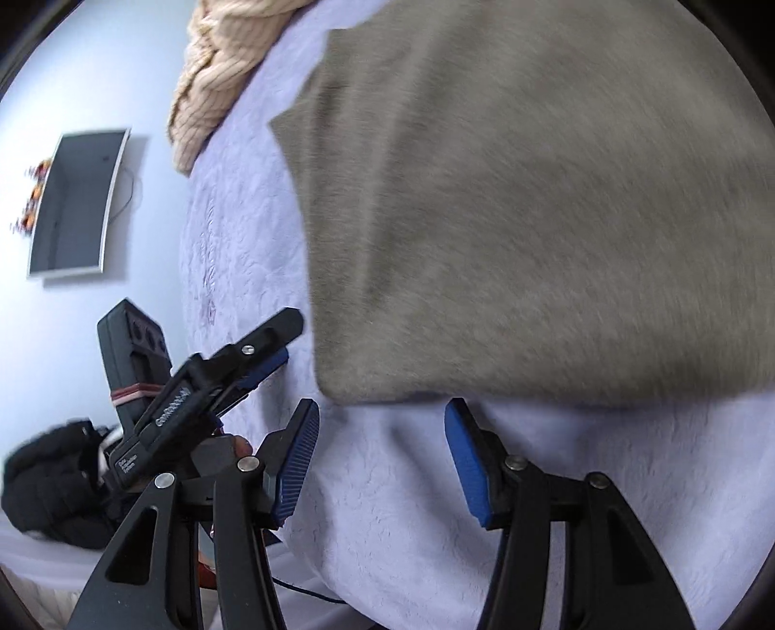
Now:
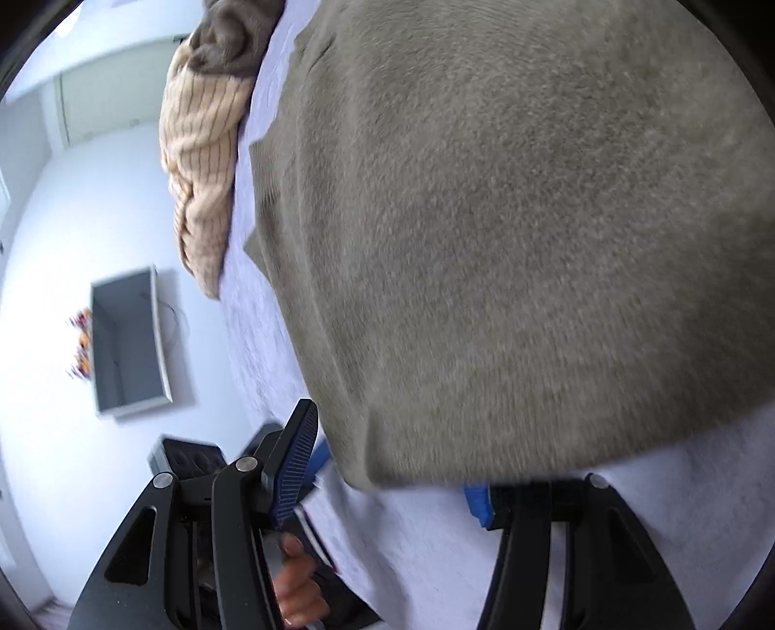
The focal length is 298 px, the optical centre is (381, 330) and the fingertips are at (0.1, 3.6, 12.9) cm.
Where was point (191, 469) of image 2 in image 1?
[145, 347]
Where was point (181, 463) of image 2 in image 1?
[138, 336]
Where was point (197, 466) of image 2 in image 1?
[148, 343]
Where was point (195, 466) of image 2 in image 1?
[147, 342]
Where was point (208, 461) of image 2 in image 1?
[154, 338]
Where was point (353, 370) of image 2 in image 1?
[386, 271]
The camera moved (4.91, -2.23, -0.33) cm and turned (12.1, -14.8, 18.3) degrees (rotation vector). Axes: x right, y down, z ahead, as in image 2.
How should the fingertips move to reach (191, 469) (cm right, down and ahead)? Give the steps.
In image 1: (145, 347)
Lens distortion: too large to triangulate
Depth ≈ 17.6 cm
Right of the camera ≈ -14.5 cm
Down from the camera ≈ 10.7 cm
From the fingertips = (right, down, depth) − fingertips = (-14.5, 10.7, 17.6) − (0.1, 3.6, 12.9) = (-14.6, 7.1, 4.7) cm
Between the fingers? no
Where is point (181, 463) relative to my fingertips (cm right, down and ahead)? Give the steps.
In image 1: (138, 336)
Lens distortion: too large to triangulate
Depth ≈ 17.2 cm
Right of the camera ≈ -15.1 cm
Down from the camera ≈ 10.1 cm
From the fingertips = (right, down, depth) − fingertips = (-15.1, 10.1, 17.2) − (0.1, 3.6, 12.9) = (-15.2, 6.5, 4.3) cm
Between the fingers? no
